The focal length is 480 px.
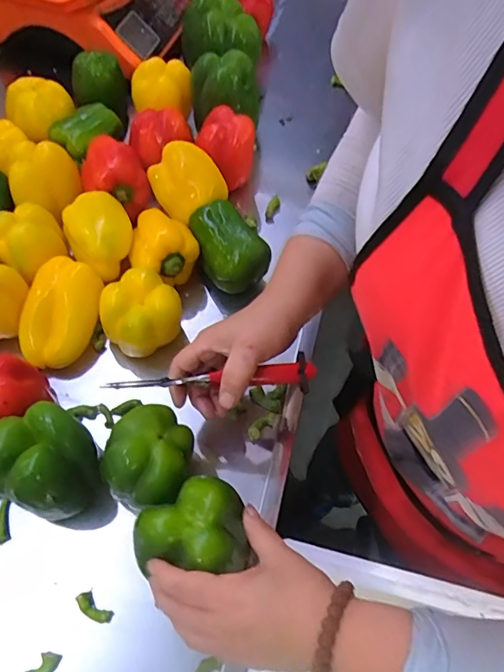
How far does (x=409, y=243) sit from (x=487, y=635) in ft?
0.781

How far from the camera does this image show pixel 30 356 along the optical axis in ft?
1.663

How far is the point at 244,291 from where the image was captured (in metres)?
0.587

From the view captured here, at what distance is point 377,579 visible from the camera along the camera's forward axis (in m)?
0.417

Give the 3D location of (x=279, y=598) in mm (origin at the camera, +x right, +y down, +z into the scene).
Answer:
(18, 179, 312)

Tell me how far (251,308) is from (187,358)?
7.4 centimetres

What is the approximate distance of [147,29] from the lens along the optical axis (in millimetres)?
761

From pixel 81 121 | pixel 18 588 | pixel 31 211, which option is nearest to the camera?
pixel 18 588

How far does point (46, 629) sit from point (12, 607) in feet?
0.158

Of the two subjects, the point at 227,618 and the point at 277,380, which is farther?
the point at 277,380

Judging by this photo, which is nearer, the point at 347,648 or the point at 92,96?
the point at 347,648

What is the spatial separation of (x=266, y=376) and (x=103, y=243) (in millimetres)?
246

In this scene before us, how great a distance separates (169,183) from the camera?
59.9 centimetres

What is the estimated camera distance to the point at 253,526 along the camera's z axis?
37.4 centimetres

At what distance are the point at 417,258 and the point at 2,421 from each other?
357mm

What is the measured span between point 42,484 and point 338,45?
416 mm

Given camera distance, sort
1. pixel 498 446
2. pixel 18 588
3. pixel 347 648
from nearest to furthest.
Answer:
pixel 498 446 → pixel 347 648 → pixel 18 588

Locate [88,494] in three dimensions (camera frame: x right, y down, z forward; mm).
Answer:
(-153, 149, 424)

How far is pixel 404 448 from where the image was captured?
1.421 ft

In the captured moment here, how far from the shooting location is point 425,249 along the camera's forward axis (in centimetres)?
24.9

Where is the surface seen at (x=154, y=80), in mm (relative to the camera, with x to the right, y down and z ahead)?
(-133, -337, 667)

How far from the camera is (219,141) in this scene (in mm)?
612

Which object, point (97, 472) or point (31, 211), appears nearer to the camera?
point (97, 472)
